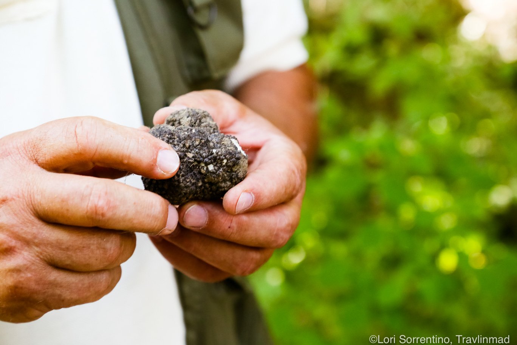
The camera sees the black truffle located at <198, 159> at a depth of two hundred seventy-one millimetres.
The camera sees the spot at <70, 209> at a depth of two hundred twenty-seven millimetres.
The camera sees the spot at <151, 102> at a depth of three hundred twenty-four millimetres.
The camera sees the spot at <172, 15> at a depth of three hundred fifty-five millimetres.
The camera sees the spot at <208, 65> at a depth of three hundred sixty-one millimetres.
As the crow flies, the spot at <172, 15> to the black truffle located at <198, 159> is one hundred twenty-nine millimetres.
